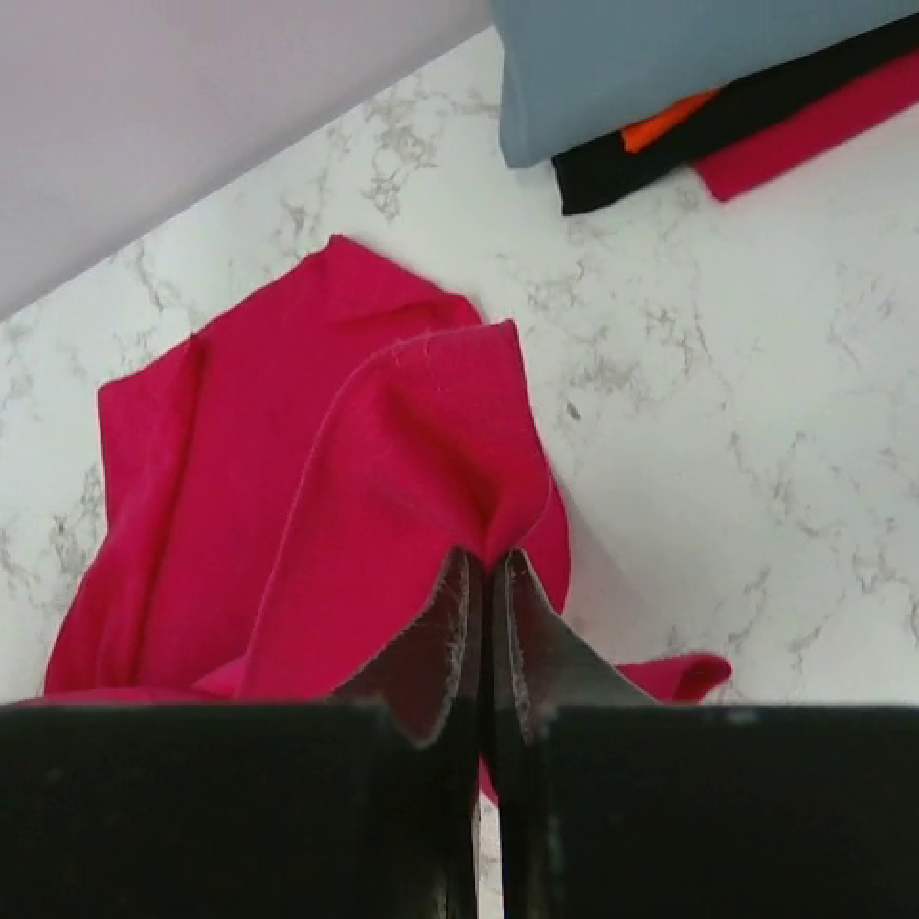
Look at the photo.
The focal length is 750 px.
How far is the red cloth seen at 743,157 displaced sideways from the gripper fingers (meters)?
0.143 m to the right
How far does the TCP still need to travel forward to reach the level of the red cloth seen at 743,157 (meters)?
0.323 m
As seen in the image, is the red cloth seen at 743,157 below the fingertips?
no
